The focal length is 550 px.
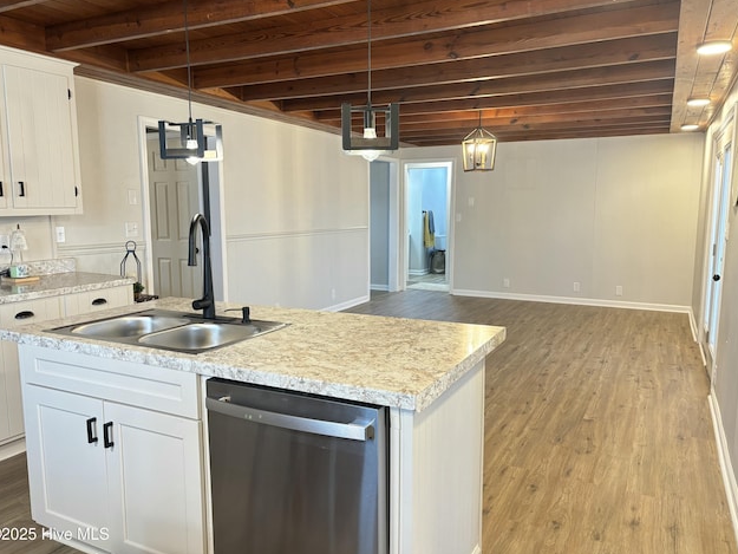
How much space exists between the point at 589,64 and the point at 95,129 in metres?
3.51

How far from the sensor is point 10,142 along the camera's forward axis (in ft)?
10.6

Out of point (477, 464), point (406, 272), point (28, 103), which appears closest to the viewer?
point (477, 464)

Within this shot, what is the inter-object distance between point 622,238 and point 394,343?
253 inches

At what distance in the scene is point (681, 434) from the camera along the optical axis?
339 cm

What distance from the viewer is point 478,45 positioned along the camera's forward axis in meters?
3.52

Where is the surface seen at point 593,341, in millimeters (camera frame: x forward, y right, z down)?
(5677, 2314, 670)

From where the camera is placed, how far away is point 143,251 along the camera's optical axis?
14.3 ft

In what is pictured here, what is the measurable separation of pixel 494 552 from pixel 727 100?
3917mm

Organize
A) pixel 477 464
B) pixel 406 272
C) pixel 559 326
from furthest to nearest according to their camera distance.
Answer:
pixel 406 272
pixel 559 326
pixel 477 464

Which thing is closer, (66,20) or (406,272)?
(66,20)

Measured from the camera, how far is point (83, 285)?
3.33 meters

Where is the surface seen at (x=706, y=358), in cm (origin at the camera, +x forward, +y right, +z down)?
(475, 291, 70)

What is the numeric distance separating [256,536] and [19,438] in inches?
82.4

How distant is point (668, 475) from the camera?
289cm

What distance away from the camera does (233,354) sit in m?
1.79

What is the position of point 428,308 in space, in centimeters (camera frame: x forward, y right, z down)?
(736, 79, 43)

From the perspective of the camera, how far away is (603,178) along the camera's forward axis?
7434mm

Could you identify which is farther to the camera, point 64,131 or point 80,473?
point 64,131

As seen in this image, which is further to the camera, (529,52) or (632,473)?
(529,52)

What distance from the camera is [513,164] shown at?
26.1 feet

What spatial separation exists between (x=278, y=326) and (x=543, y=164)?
6477mm

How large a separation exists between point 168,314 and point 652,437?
9.45 ft
